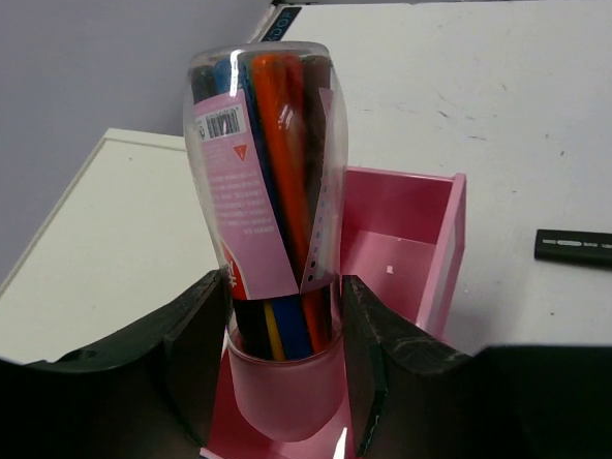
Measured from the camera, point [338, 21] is 52.6 centimetres away.
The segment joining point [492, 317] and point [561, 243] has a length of 7.2 centimetres.
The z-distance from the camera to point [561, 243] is 29.1 centimetres.
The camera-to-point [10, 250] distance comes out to 40.1 centimetres.
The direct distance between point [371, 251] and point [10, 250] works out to 37.0 centimetres.
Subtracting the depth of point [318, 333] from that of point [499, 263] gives 18.3 centimetres.
